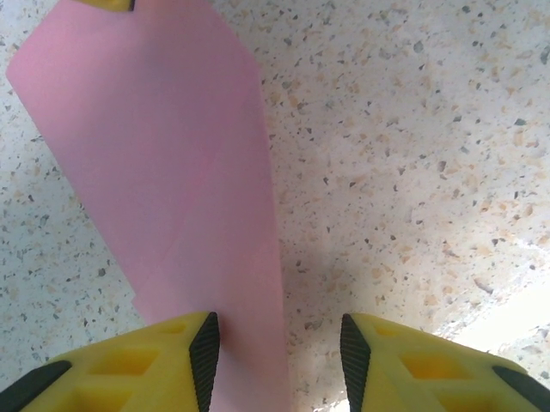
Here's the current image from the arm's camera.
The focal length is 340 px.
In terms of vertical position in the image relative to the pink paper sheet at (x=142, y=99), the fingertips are further down.
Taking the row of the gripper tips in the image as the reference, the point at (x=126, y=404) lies below it.
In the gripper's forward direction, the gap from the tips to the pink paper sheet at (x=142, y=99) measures 6.8 cm.
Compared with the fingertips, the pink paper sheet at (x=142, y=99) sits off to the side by 5.5 cm to the left.
